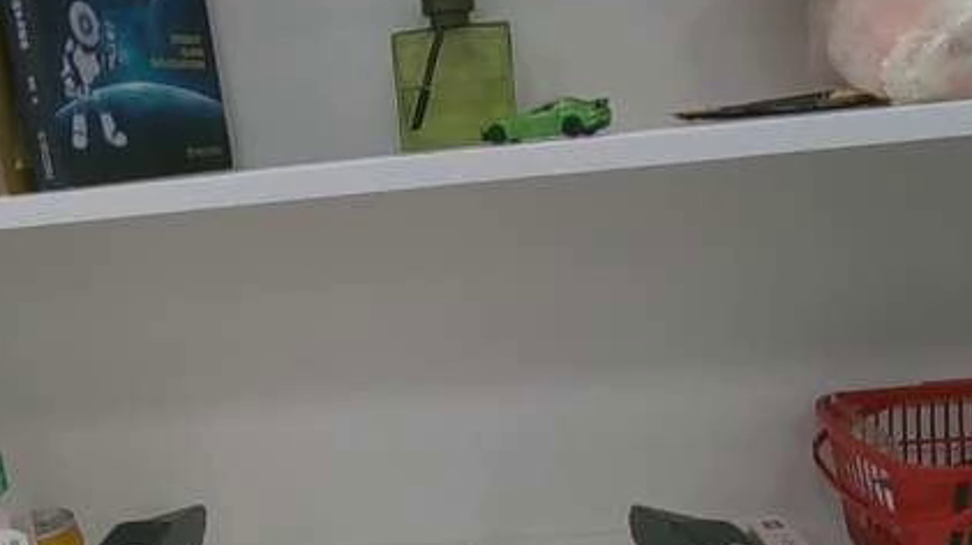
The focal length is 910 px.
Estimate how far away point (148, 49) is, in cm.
64.5
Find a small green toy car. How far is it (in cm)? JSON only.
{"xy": [566, 116], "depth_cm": 52.1}
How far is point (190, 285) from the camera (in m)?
0.766
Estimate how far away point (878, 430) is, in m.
0.708
